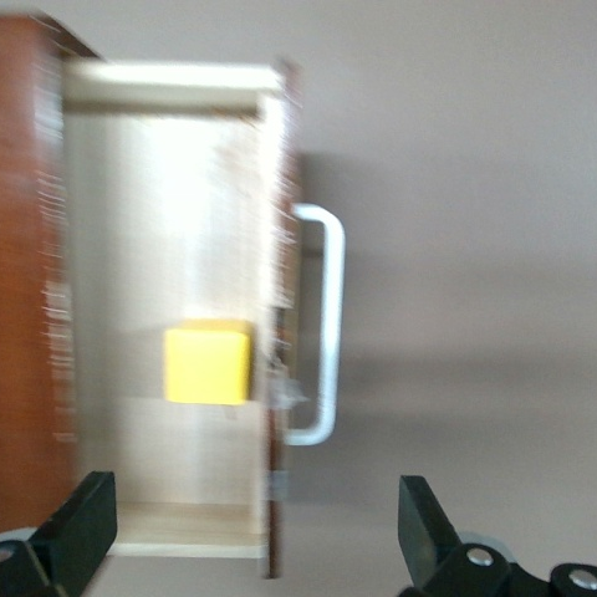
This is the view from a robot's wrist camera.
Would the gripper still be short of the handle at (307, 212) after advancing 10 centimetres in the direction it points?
Yes
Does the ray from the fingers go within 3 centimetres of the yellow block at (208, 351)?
No
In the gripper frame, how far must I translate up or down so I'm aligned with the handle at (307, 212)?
11.2 centimetres up
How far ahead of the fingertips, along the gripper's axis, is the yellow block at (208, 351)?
15.0 centimetres
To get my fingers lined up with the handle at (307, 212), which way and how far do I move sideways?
2.4 centimetres to the right
